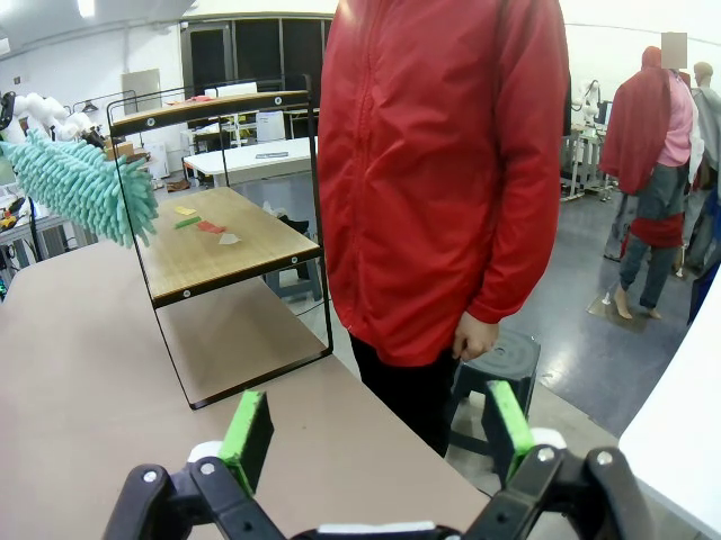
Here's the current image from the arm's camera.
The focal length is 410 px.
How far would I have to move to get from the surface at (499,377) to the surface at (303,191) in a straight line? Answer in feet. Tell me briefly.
approx 10.0 ft
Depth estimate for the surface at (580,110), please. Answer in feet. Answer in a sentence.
It's about 12.9 ft away.
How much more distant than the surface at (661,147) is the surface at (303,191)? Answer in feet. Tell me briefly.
Something like 7.4 ft.
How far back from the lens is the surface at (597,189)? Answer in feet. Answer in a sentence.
The surface at (597,189) sits about 13.8 ft away.
